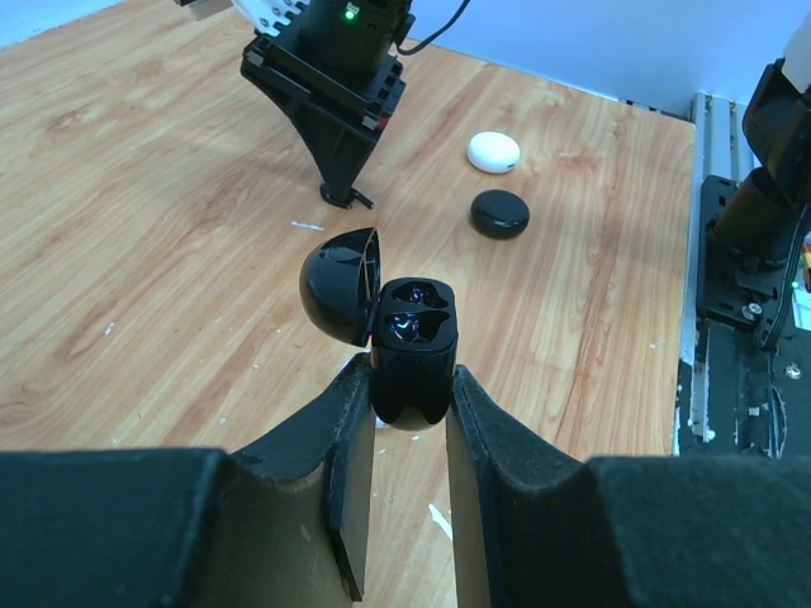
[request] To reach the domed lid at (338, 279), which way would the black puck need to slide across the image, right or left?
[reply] left
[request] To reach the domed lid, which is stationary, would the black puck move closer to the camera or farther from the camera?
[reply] closer
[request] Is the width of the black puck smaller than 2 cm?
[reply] no
